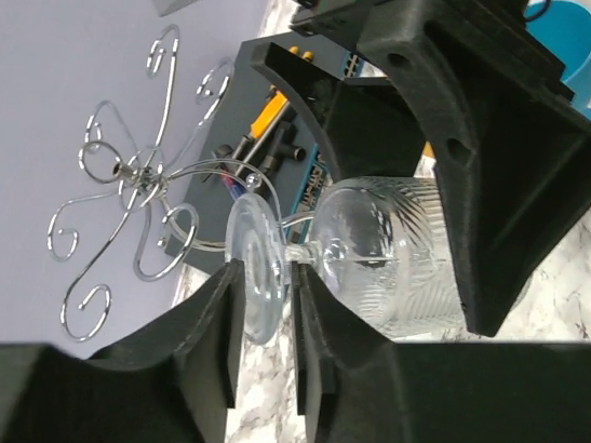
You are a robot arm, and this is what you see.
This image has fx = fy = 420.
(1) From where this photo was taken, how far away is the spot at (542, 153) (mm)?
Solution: 143 mm
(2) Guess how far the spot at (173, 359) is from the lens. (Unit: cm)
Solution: 6.6 cm
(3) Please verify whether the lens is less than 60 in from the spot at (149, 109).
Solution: Yes
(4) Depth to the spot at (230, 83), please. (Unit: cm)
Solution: 81.3 cm
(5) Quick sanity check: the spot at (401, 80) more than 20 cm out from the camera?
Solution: No
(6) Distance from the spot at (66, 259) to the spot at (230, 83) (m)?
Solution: 0.432 m
